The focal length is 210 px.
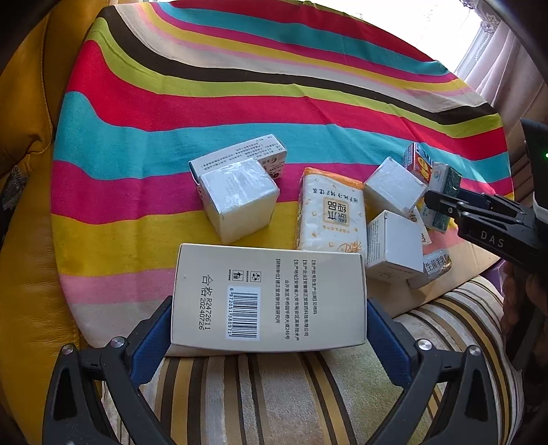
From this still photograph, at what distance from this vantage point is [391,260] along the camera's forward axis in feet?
0.391

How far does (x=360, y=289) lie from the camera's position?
0.099 meters

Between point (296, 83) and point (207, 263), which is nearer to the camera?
point (207, 263)

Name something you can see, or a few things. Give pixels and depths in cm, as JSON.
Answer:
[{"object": "striped cloth", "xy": [240, 96], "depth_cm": 22.6}, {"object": "large barcode carton", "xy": [271, 294], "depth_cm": 9.2}]

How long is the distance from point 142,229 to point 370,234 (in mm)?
176

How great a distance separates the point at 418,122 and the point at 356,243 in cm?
36.3

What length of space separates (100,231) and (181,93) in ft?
0.634

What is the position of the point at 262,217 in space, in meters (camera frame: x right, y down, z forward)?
(-0.005, -0.013, 0.143)

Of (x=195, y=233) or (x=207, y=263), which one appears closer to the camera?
(x=207, y=263)

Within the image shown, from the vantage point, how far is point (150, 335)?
0.071 metres

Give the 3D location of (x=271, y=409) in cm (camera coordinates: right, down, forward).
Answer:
(0.1, 9.2, 8.5)

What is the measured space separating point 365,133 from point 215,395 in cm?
30.6

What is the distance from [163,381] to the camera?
97 millimetres

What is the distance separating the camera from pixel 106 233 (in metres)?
0.135

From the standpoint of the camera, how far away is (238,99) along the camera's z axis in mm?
222

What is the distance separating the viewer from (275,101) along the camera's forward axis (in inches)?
9.07

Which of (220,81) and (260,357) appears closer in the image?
(260,357)

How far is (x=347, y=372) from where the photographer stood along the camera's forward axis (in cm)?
10.5
